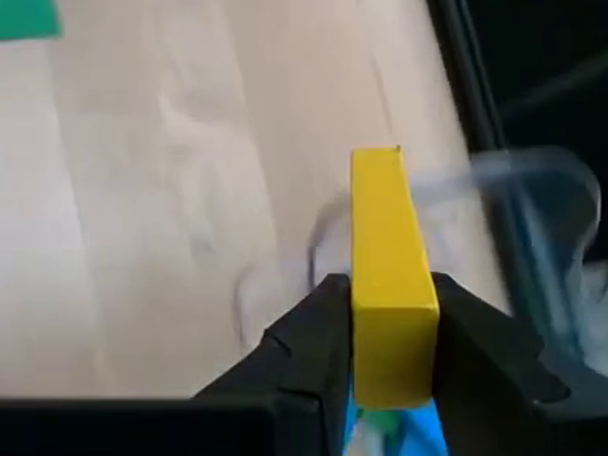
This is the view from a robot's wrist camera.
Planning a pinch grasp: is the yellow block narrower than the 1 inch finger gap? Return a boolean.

True

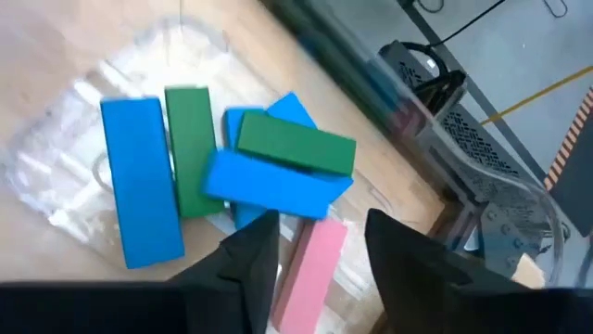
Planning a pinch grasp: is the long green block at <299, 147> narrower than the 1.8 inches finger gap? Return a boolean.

True

